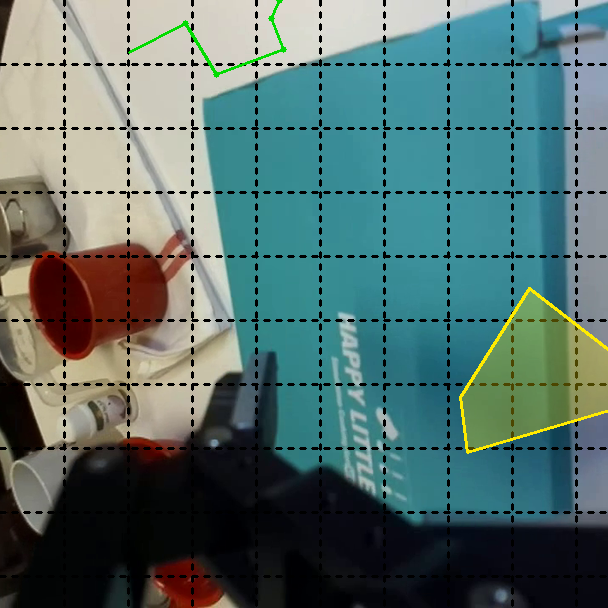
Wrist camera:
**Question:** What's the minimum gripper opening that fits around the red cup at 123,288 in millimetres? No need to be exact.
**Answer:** Roughly 79 millimeters.

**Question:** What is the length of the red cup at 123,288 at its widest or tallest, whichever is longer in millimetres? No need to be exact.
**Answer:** Roughly 119 millimeters.

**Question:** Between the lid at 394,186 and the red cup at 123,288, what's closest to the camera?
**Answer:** The lid.

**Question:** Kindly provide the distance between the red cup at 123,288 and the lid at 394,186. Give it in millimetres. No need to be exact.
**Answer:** Roughly 382 millimeters.

